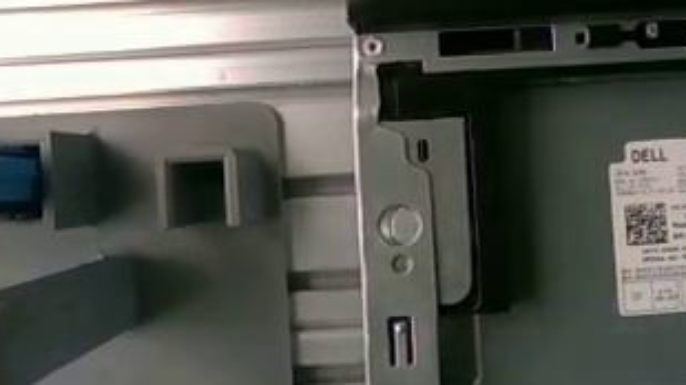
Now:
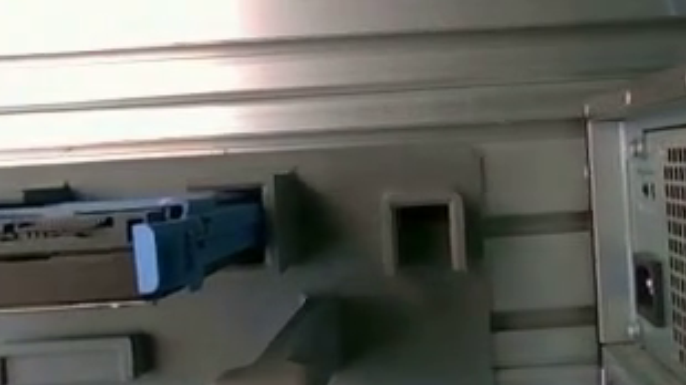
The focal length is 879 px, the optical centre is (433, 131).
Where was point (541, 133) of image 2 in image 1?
[344, 95]
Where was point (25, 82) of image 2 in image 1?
out of view
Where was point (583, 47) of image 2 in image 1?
hidden
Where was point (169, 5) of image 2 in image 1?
out of view
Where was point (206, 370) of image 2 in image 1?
hidden
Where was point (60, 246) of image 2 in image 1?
out of view
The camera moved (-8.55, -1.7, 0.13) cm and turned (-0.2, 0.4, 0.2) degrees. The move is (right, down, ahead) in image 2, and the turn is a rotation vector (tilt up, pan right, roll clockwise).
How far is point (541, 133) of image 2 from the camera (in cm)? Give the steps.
Same point in image 1: (344, 95)
Lens distortion: small
Without the rotation = (344, 95) rotated by (0.2, -0.4, -0.2) degrees = (338, 92)
Parallax in x = 338 − 541 = -203 px
Pixels from centre = 338 − 433 = -95 px
Depth = (focal length × move right − pixels from centre × move ahead) ÷ parallax = (879 × (-8.55) − (-95) × 0.13) ÷ (-203) = (-7515.45 − (-12.35)) ÷ (-203) = -7503.1 ÷ (-203) = 37.0 cm
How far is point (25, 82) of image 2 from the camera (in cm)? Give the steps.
Same point in image 1: out of view, so can't triangulate
Estimated depth ≈ 36.8 cm
